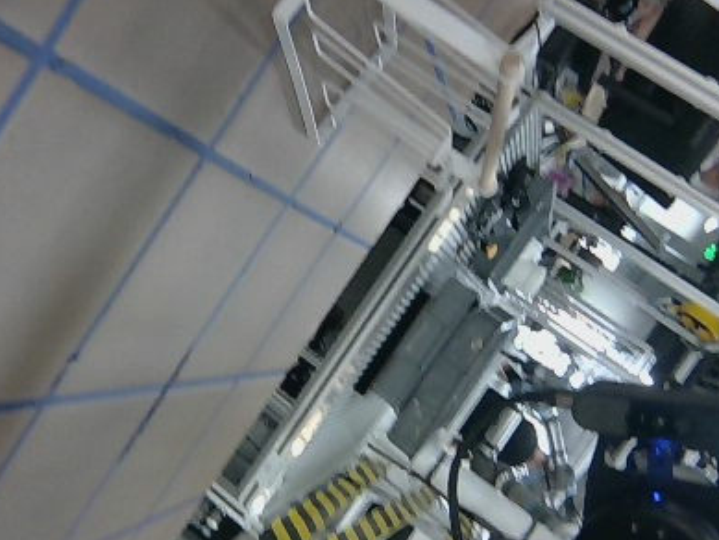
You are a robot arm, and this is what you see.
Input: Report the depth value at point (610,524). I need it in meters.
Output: The depth is 0.428 meters.
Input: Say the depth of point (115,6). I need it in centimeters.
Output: About 47.4 centimeters from the camera.
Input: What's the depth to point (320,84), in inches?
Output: I'd estimate 31.3 inches.
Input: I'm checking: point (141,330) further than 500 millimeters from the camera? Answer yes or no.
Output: yes
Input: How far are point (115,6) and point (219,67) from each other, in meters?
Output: ~0.146 meters
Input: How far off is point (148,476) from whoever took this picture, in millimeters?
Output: 1095 millimeters or so.
